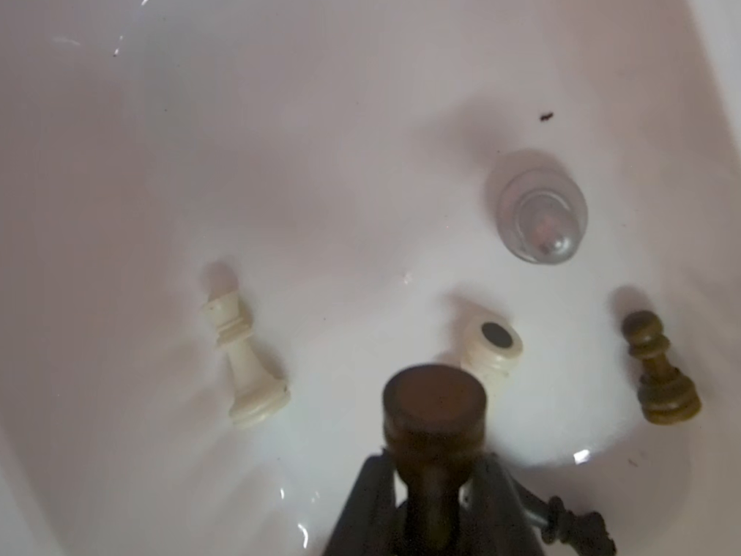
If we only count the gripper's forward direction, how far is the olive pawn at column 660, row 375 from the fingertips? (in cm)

4.2 cm

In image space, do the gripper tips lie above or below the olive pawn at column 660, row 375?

below

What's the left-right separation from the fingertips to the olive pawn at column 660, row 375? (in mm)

66 mm right

